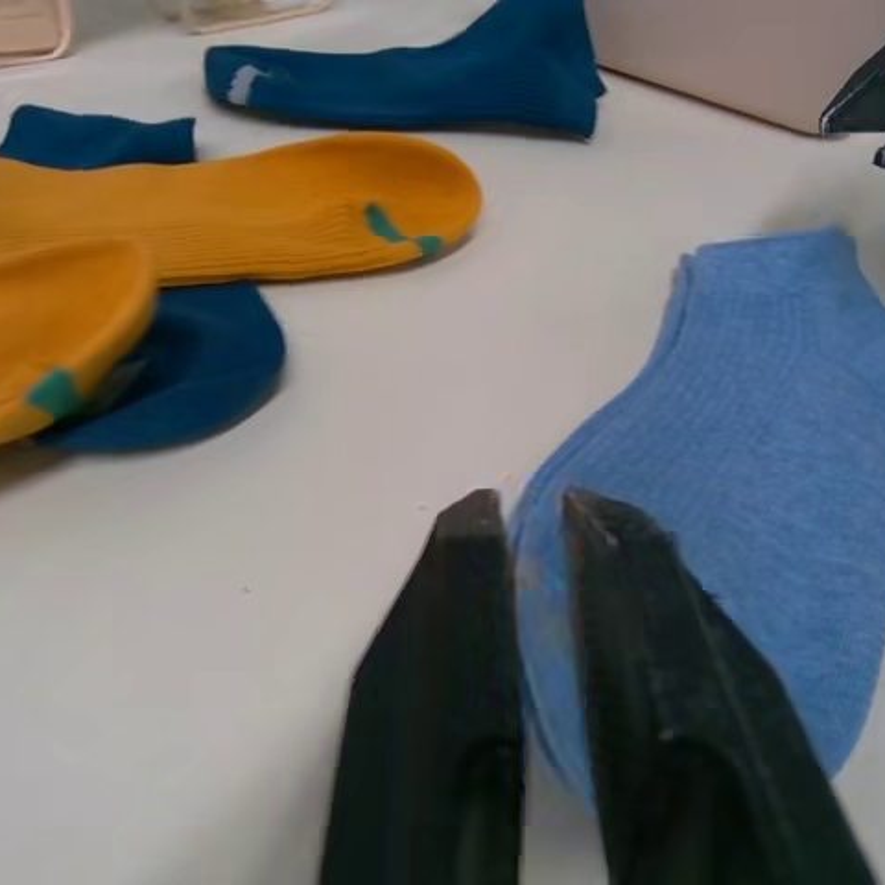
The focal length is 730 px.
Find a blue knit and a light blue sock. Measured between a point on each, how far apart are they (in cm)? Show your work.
Blue knit: pixel (522, 69), depth ≈ 34.8 cm
Light blue sock: pixel (788, 419), depth ≈ 21.1 cm
Offset in the image plane ≈ 18.5 cm
Depth offset = 34.8 - 21.1 = 13.7 cm
Total distance = √(offset in the image plane² + depth offset²) = √(18.5² + 13.7²) = 23.0 cm
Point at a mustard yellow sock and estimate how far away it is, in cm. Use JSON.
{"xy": [342, 203], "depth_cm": 27.6}
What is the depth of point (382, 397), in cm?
22.1
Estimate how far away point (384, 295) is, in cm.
25.7
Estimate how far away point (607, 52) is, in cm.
42.2
